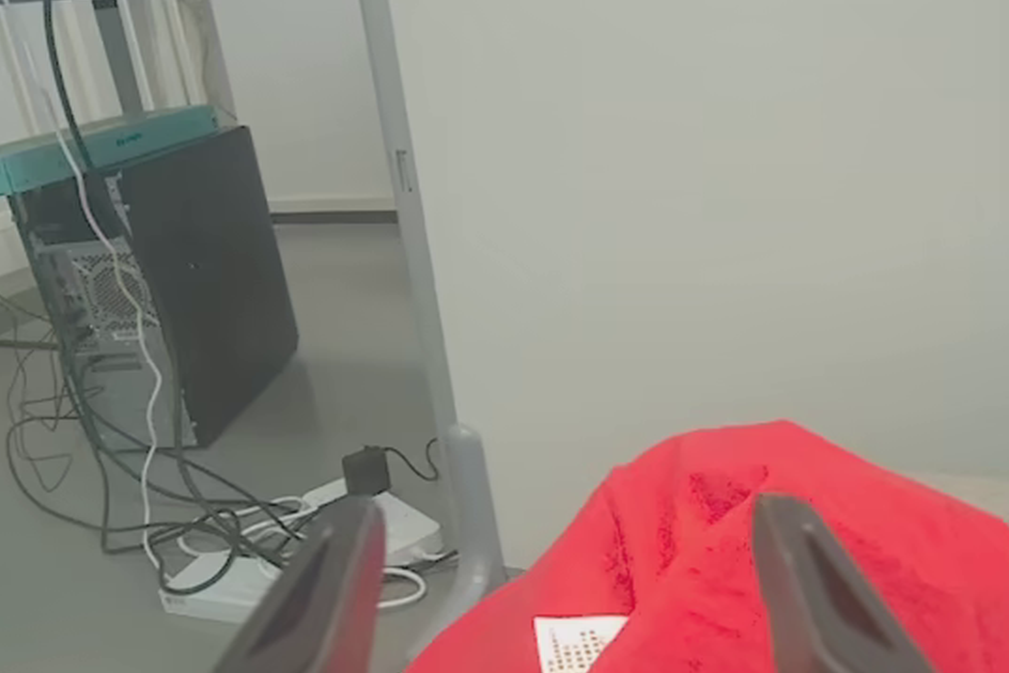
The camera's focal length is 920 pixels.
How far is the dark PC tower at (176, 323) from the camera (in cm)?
129.6
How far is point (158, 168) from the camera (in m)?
1.243
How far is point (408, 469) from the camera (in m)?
1.265
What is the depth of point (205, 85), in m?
2.275
